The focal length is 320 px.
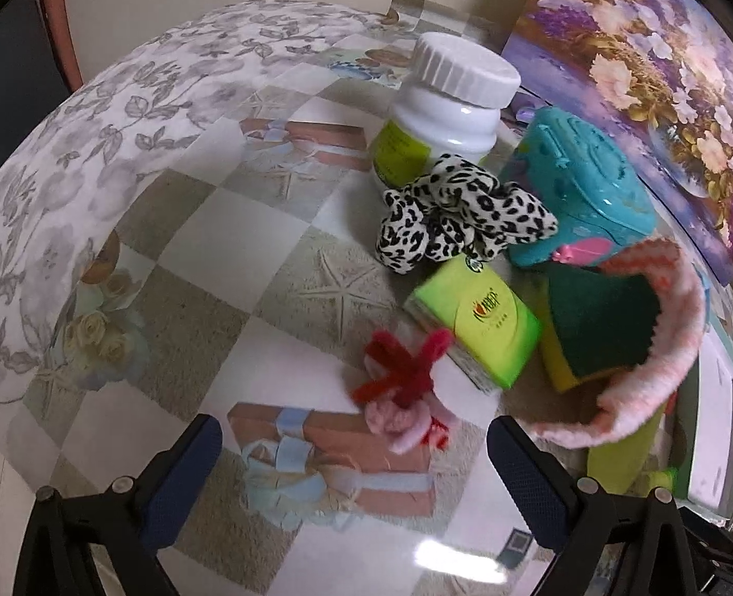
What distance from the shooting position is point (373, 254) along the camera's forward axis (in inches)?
6.77

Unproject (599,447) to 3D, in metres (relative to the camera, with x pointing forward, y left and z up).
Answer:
(0.135, -0.140, -0.083)

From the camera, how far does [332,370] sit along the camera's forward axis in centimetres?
14.3

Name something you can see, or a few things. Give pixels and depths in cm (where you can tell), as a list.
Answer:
- pink-and-white cloth (664, 365)
- leopard-print scrunchie (457, 215)
- green tissue pack (478, 321): 14.0 cm
- green-and-yellow sponge (594, 329): 15.0 cm

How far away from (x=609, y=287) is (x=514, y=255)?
0.072m

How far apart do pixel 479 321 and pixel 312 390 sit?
0.274ft

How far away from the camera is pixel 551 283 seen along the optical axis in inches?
6.30

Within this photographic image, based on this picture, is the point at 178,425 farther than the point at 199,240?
No

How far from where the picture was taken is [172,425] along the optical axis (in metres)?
0.119

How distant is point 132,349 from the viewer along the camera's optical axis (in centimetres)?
12.8

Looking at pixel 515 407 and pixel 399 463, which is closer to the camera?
pixel 399 463

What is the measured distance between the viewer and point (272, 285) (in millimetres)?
154

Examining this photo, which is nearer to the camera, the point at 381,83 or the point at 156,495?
the point at 156,495

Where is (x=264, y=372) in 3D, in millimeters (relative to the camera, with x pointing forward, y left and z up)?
(137, 46, -34)

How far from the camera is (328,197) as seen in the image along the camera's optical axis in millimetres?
183

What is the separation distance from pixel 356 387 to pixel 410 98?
0.452 ft

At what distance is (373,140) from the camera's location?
21.2 cm
